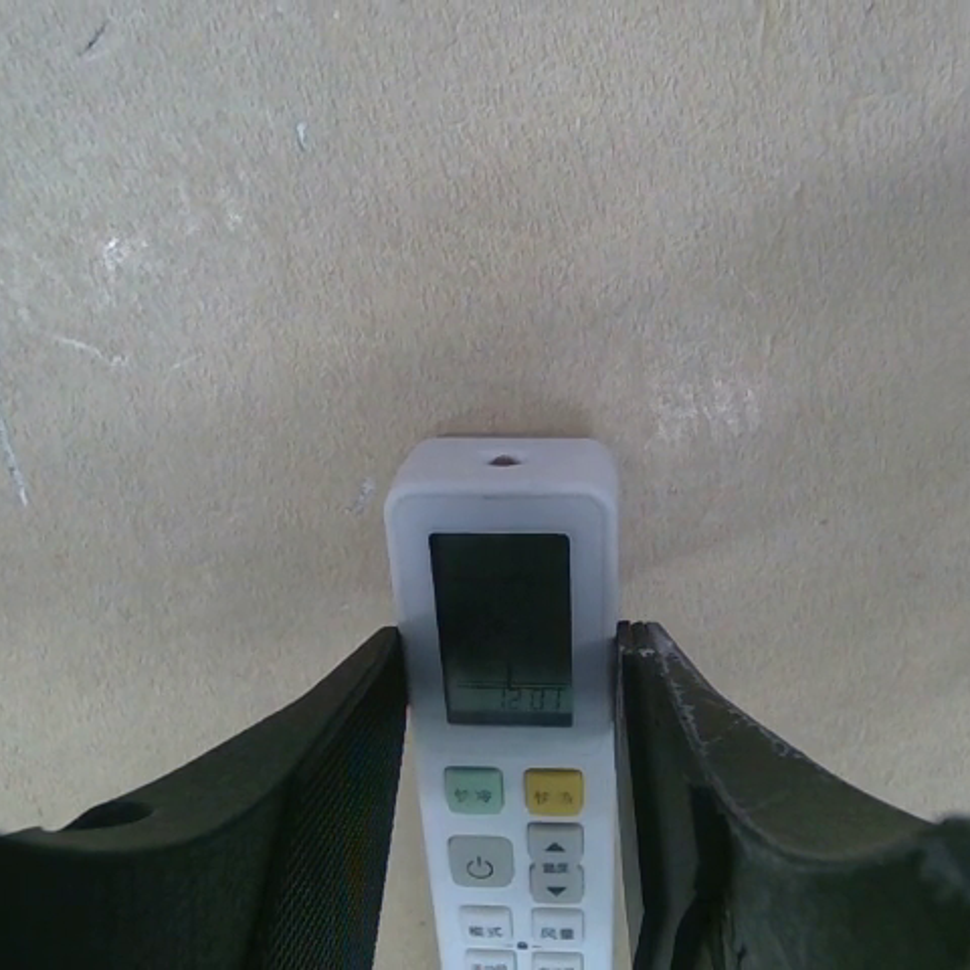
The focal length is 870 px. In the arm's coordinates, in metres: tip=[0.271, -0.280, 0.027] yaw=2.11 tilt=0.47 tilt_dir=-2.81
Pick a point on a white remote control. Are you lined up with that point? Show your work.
White remote control: pixel (502, 504)
Going straight down, the gripper lands at: (524, 634)
Offset right in the picture ≈ -0.004 m
Offset up in the picture ≈ 0.029 m
Picture right, in the arm's axes = (cos(yaw), sin(yaw)) = (cos(2.11), sin(2.11)) = (-0.513, 0.858)
Picture up, in the arm's axes = (-sin(yaw), cos(yaw)) = (-0.858, -0.513)
Move = offset right · picture right + offset up · picture up = -0.004 · (-0.513, 0.858) + 0.029 · (-0.858, -0.513) = (-0.023, -0.018) m
New position = tip + move = (0.271, -0.280) + (-0.023, -0.018) = (0.248, -0.298) m
Length of the move = √((-0.023)² + (-0.018)²) = 0.029 m
Lined up (within 0.02 m)? 0.029 ≥ 0.02, so no
